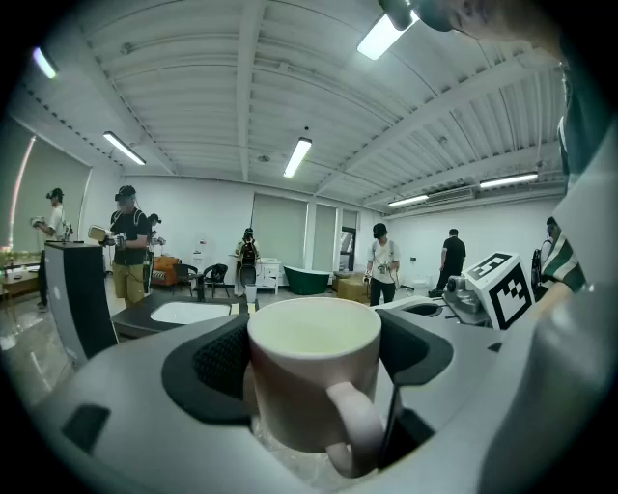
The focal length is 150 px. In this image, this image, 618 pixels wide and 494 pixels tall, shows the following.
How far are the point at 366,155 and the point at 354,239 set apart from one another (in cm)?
324.9

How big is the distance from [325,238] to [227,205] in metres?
2.995

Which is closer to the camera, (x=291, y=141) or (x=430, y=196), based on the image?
(x=291, y=141)

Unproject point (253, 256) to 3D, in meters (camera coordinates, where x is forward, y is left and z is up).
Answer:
(2.836, 1.146, -0.241)

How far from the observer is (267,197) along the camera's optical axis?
12.812 feet

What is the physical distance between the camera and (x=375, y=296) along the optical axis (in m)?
2.027

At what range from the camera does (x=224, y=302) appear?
0.860 meters

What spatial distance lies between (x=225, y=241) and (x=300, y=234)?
207.6 cm

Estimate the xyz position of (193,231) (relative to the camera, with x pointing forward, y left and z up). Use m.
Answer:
(3.030, 2.870, 0.327)

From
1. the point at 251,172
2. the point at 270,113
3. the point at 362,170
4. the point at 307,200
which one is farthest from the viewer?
the point at 307,200

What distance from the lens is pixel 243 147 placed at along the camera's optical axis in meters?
2.006

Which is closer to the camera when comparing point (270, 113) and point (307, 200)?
point (270, 113)

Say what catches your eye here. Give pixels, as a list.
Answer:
- mug (314, 372)

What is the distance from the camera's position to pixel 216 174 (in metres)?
3.073

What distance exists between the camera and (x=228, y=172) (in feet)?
10.440

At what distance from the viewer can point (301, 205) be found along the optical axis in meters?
4.280

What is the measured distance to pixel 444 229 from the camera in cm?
338.5

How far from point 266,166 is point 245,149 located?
963mm
